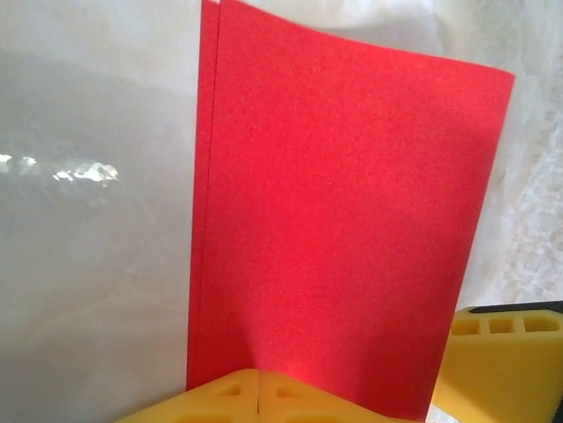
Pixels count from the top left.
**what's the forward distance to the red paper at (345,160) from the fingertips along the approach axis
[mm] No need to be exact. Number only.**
24

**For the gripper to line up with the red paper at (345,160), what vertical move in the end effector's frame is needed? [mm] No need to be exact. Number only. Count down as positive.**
-49

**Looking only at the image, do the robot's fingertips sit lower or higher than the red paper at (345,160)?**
lower

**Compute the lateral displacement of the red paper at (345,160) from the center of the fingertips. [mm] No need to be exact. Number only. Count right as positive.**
+20

